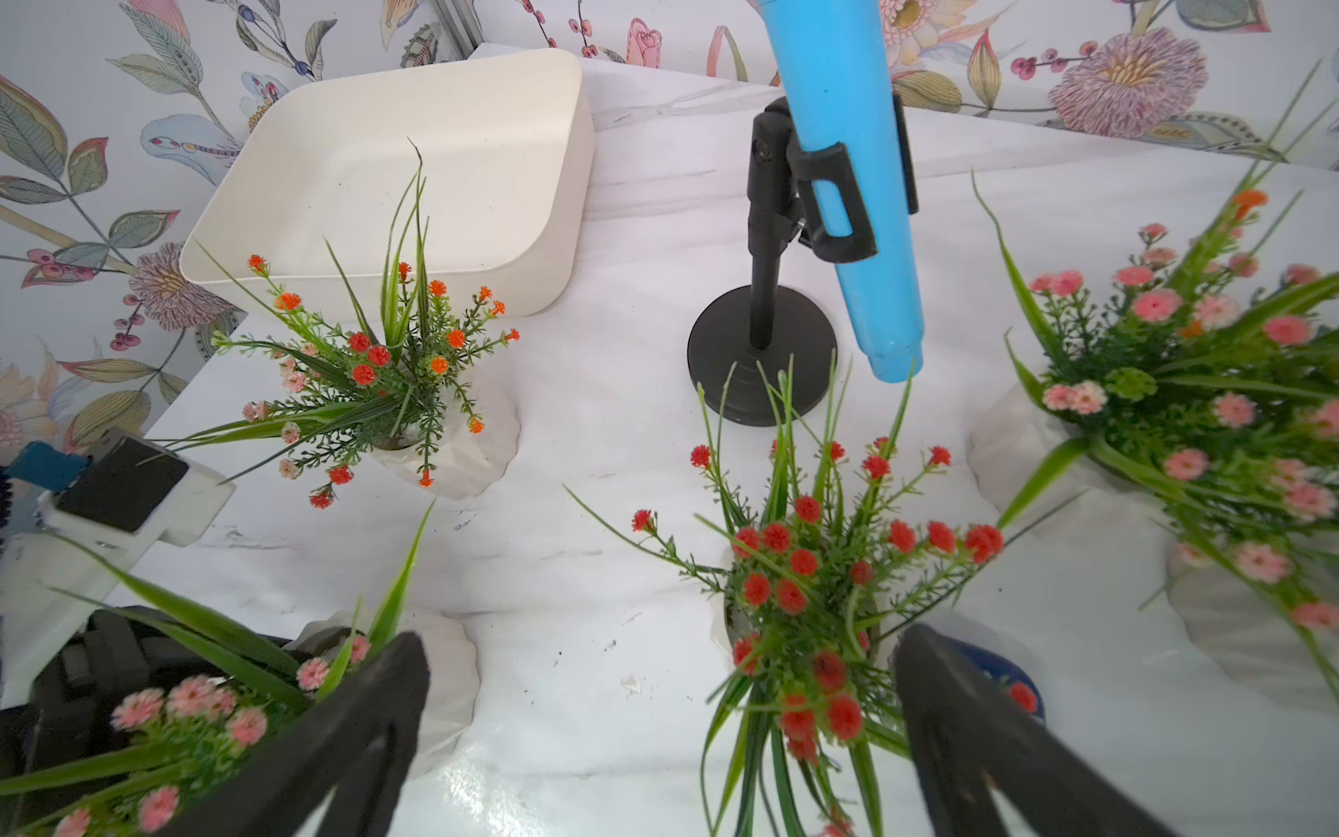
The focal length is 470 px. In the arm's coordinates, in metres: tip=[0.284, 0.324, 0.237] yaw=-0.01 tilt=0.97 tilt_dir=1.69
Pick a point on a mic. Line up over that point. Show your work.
Mic: pixel (846, 180)
Spot straight below the gripper: (721, 671)
Error right in the picture ≈ 0.066 m
Error up in the picture ≈ 0.151 m
Picture right, in the arm's axes = (cos(yaw), sin(yaw)) = (cos(-0.01), sin(-0.01)) = (1.000, -0.010)
Picture up, in the arm's axes = (-sin(yaw), cos(yaw)) = (0.010, 1.000)
Move = error right · picture right + error up · picture up = 0.066 · (1.000, -0.010) + 0.151 · (0.010, 1.000) = (0.068, 0.150) m
Goal = tip + move = (0.284, 0.324) + (0.068, 0.150) = (0.352, 0.474) m
Length of the move = √(0.068² + 0.150²) = 0.165 m
Lined up before moving (within 0.02 m)? 0.165 ≥ 0.02, so no
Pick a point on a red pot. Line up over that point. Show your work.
Red pot: pixel (797, 579)
Spot straight below the gripper: (721, 671)
Error right in the picture ≈ 0.037 m
Error up in the picture ≈ 0.025 m
Picture right, in the arm's axes = (cos(yaw), sin(yaw)) = (cos(-0.01), sin(-0.01)) = (1.000, -0.010)
Picture up, in the arm's axes = (-sin(yaw), cos(yaw)) = (0.010, 1.000)
Move = error right · picture right + error up · picture up = 0.037 · (1.000, -0.010) + 0.025 · (0.010, 1.000) = (0.037, 0.025) m
Goal = tip + move = (0.284, 0.324) + (0.037, 0.025) = (0.321, 0.349) m
Length of the move = √(0.037² + 0.025²) = 0.045 m
Lined up before moving (within 0.02 m)? 0.045 ≥ 0.02, so no
